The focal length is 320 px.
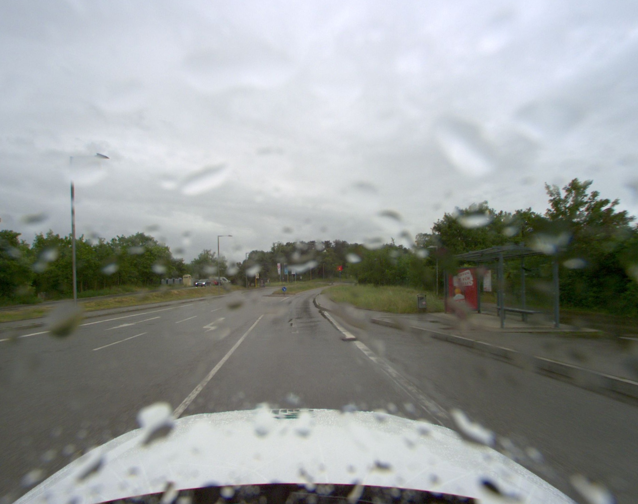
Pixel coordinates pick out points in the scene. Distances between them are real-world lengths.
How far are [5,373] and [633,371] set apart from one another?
10.0m

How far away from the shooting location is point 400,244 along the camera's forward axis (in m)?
53.4

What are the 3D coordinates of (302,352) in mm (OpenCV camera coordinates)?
(-406, 2301, 7320)

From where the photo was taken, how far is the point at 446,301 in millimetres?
14672

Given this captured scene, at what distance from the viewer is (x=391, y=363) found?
21.2ft

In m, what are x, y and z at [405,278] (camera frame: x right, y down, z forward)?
(11.65, 3.91, 46.68)

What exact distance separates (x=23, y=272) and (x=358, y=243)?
43880 mm

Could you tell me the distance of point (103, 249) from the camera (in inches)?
1210

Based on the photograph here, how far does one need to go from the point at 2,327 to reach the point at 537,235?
78.9 feet

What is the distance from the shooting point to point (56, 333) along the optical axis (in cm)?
949

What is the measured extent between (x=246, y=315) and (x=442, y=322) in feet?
31.0

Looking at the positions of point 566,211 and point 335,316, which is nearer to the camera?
point 335,316

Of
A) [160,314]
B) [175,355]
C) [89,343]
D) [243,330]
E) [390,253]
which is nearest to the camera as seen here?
[175,355]

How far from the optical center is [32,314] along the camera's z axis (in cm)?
1369

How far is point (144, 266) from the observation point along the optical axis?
40.4 m

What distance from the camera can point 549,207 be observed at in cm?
1899

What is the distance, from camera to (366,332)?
10.5 m

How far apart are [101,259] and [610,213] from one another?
3828 centimetres

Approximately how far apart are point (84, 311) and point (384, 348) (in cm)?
1646

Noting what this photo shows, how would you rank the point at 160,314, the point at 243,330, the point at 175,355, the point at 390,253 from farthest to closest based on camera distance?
the point at 390,253 > the point at 160,314 > the point at 243,330 > the point at 175,355

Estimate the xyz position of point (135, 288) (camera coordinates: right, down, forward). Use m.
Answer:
(-22.88, 4.46, 37.73)

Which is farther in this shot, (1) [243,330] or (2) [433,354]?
(1) [243,330]
